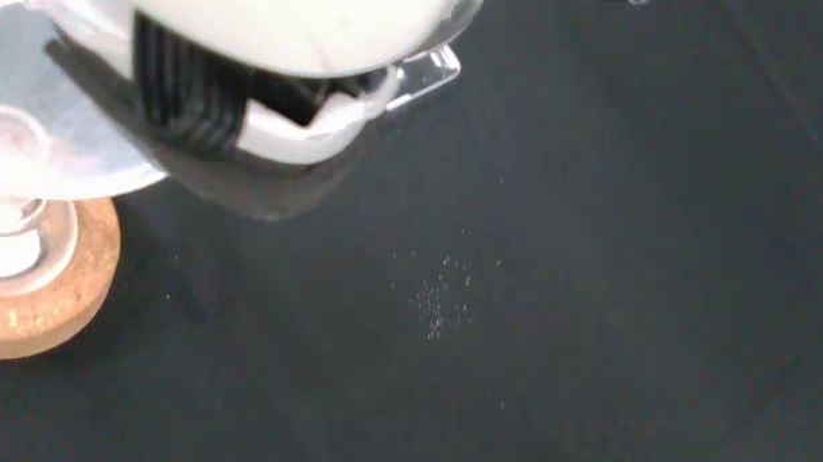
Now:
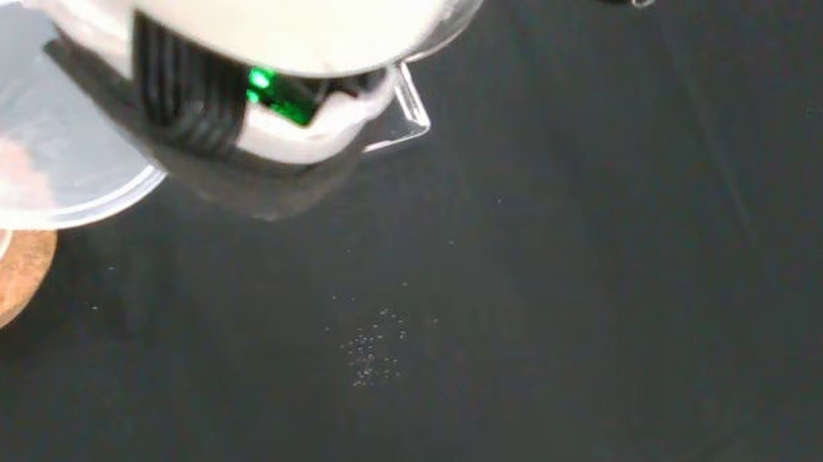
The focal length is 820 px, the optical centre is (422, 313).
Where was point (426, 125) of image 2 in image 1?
[456, 68]
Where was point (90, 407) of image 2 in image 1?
[180, 390]
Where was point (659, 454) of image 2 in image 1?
[747, 364]
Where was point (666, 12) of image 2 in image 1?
out of view
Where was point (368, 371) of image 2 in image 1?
[440, 321]
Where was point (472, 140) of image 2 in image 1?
[505, 78]
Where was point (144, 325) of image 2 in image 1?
[217, 306]
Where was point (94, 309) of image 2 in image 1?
[167, 297]
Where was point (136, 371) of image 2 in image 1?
[216, 350]
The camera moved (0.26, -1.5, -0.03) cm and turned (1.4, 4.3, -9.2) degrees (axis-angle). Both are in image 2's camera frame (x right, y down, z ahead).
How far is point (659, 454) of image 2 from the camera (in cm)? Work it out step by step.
In image 1: (747, 364)
Lens distortion: small
With the camera's turn undone = (747, 364) rotated by (-1.4, -4.3, 9.2) degrees = (665, 428)
Parallax in y = 428 - 454 = -26 px
Pixels from centre = 428 - 313 = 115 px
Depth = (focal length * move down - pixels from centre * move ahead) / parallax = (820 * (-1.5) - 115 * (-0.03)) / (-26) = (-1230 - (-3.45)) / (-26) = -1226.55 / (-26) = 47.2 cm
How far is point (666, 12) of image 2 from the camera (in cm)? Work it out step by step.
In image 1: out of view, so can't triangulate
Depth by eye ≈ 57.1 cm
